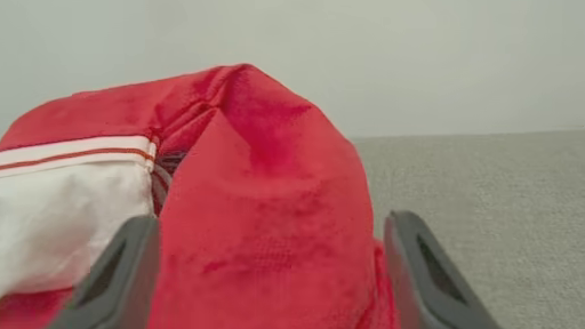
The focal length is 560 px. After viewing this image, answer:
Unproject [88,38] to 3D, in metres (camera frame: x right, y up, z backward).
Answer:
(-0.236, 0.146, -0.662)

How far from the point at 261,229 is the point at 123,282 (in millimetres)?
139

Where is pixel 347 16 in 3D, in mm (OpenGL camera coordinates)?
(60, 159, -621)

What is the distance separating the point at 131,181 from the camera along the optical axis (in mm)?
257

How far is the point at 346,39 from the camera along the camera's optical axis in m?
0.631

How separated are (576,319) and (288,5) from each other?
1.513ft

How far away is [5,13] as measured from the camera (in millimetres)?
661

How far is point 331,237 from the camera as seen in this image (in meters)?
0.235

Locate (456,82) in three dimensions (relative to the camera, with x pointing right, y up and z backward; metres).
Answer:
(0.184, 0.091, -0.636)

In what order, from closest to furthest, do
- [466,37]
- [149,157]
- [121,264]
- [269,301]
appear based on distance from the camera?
[121,264], [269,301], [149,157], [466,37]

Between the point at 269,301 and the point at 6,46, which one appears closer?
the point at 269,301

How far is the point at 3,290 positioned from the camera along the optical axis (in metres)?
0.233

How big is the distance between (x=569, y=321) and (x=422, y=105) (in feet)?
1.369

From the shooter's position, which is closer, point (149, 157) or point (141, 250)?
point (141, 250)

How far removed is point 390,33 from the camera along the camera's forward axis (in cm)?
62.3

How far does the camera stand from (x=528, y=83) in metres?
0.627

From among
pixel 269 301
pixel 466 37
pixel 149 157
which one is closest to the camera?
pixel 269 301

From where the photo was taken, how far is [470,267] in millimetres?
297

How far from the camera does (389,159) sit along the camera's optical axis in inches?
17.16

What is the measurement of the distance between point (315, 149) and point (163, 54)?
445 mm

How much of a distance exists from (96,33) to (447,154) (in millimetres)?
434

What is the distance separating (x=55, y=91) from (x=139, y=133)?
0.474m

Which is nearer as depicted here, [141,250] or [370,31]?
[141,250]
